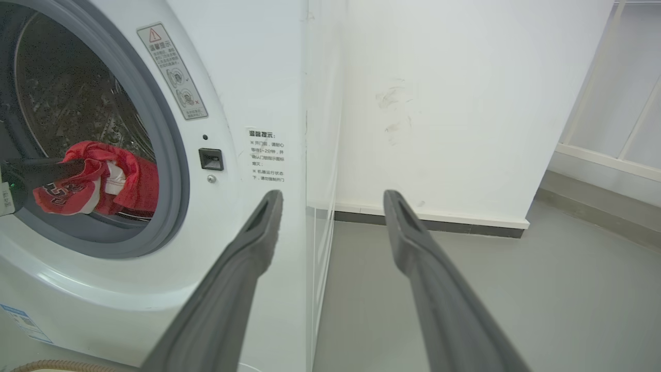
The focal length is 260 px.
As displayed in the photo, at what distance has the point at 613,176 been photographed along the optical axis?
111.5 cm

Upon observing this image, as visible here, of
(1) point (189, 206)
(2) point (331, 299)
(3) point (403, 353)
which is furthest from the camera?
(2) point (331, 299)

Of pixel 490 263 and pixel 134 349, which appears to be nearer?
pixel 134 349

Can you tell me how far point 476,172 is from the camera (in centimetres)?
82.6

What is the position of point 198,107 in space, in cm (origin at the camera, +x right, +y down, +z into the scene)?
(-11.9, -6.9, 23.2)

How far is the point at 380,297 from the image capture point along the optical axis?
0.68 meters

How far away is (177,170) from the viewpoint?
0.869ft

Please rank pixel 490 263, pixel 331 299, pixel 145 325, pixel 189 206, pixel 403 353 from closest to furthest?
pixel 189 206
pixel 145 325
pixel 403 353
pixel 331 299
pixel 490 263

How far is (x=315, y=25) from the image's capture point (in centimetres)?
20.2

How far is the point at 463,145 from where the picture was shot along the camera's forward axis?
79.5 centimetres

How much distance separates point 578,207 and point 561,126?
0.58 metres

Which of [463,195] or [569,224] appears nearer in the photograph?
[463,195]

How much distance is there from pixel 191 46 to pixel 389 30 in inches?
24.90

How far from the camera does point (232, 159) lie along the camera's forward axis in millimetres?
251

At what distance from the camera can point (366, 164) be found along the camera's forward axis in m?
0.87

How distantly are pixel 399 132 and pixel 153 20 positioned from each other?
70.8 cm

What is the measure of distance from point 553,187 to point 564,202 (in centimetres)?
9.0

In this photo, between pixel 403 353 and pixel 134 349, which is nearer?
pixel 134 349

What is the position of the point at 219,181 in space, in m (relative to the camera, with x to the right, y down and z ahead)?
(-0.113, -0.002, 0.266)

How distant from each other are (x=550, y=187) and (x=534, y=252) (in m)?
0.51

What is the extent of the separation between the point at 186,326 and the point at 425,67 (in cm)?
81.0

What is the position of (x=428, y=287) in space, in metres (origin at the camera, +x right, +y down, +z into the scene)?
(0.028, 0.029, 0.071)

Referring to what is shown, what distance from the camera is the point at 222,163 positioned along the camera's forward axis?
0.834 ft
